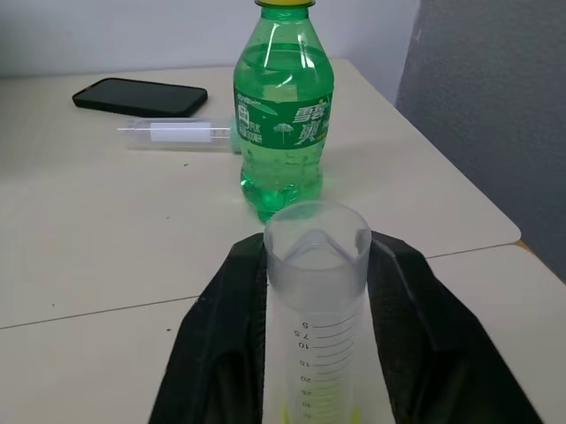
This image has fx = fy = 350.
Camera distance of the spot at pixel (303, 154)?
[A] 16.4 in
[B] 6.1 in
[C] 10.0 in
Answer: C
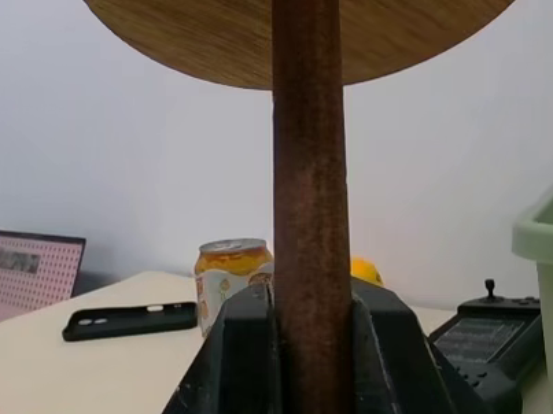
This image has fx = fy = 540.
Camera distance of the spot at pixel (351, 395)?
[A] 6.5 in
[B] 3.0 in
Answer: B
